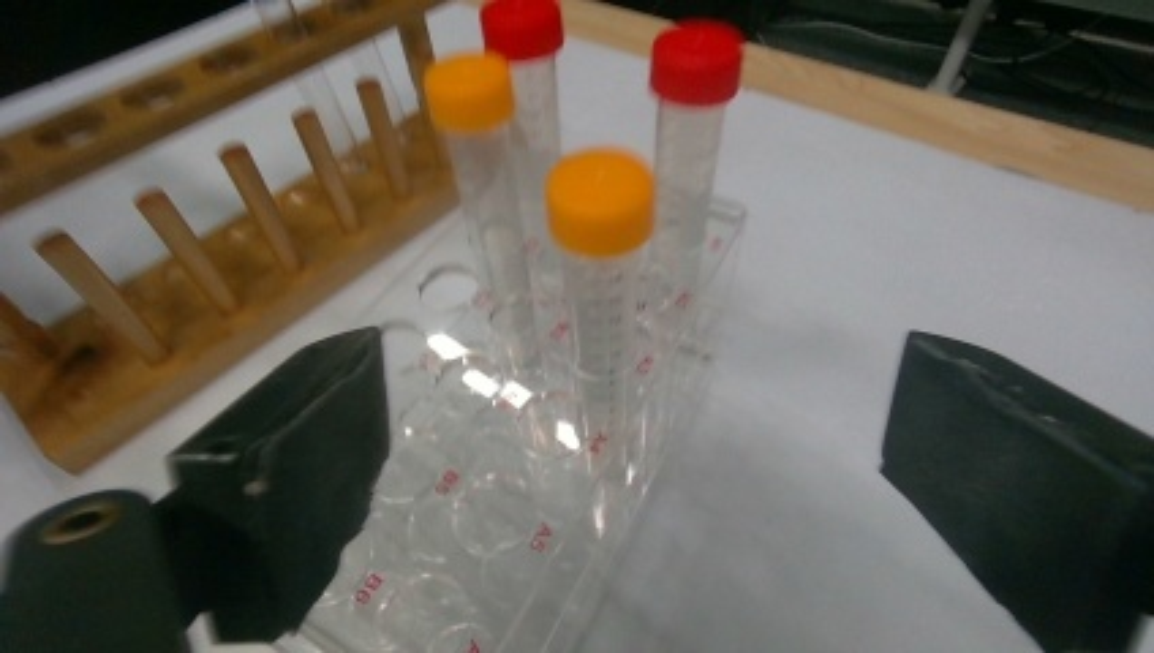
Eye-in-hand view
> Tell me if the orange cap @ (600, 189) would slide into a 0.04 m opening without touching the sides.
yes
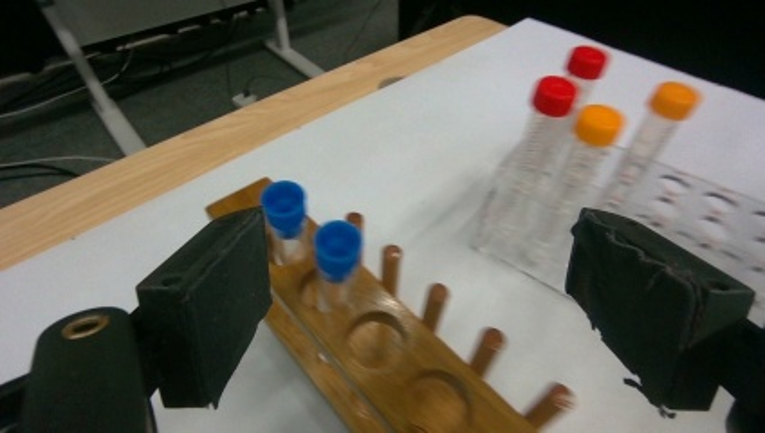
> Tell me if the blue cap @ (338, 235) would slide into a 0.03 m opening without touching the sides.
yes
